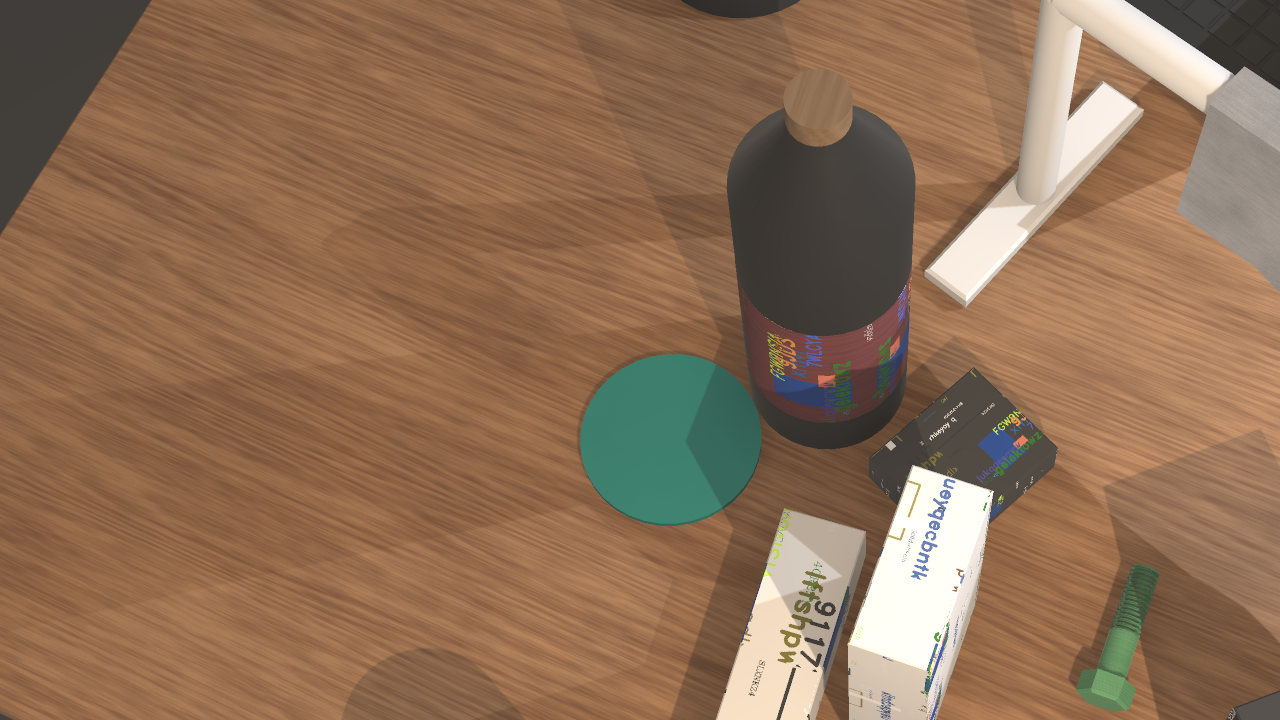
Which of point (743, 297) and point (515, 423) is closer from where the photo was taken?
point (743, 297)

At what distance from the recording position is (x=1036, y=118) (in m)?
1.199

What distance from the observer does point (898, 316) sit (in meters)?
1.135

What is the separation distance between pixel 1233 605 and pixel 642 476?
1.062ft

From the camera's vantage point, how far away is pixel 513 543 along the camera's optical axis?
4.086 ft

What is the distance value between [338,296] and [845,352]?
1.102 ft

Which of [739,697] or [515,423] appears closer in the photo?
[739,697]

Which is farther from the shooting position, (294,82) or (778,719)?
(294,82)

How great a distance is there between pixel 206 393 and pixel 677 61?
341mm

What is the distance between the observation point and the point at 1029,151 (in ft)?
4.049

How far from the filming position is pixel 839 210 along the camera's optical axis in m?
1.019

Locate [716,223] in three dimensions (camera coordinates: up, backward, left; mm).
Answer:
(79, -1312, -44)

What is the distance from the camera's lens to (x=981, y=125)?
132.2 cm

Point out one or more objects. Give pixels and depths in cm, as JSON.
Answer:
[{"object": "box", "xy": [968, 445], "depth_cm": 121.2}, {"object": "coaster", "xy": [671, 440], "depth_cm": 125.7}]

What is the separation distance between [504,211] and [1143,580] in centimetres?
42.4

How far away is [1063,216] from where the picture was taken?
1.294 m

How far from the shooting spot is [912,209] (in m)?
1.053

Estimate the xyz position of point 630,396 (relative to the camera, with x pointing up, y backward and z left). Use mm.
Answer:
(-20, -1270, 5)
